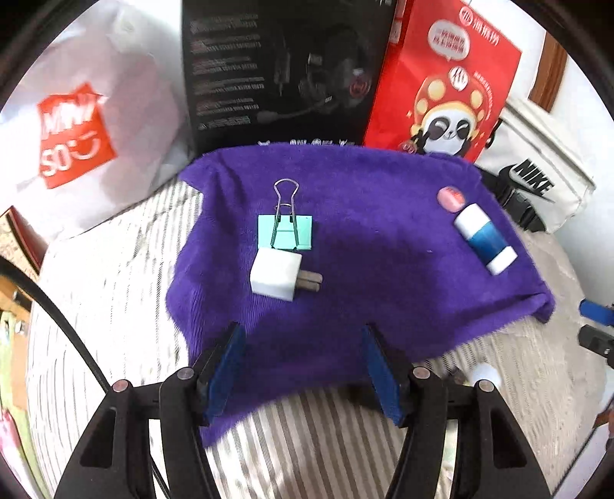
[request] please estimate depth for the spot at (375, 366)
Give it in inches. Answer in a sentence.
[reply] The spot at (375, 366) appears at a camera distance of 3.7 inches.
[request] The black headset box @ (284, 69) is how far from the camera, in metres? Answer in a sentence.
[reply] The black headset box @ (284, 69) is at a depth of 0.171 metres.
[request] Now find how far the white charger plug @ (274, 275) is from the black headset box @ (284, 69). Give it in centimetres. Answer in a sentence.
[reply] A straight line from the black headset box @ (284, 69) to the white charger plug @ (274, 275) would be 20.0 centimetres long.
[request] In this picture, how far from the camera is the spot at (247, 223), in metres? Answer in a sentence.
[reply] The spot at (247, 223) sits 0.193 metres from the camera.
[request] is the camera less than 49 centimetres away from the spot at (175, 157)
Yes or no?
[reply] Yes.
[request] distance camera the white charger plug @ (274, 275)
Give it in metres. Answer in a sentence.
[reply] The white charger plug @ (274, 275) is at a depth of 0.142 metres.
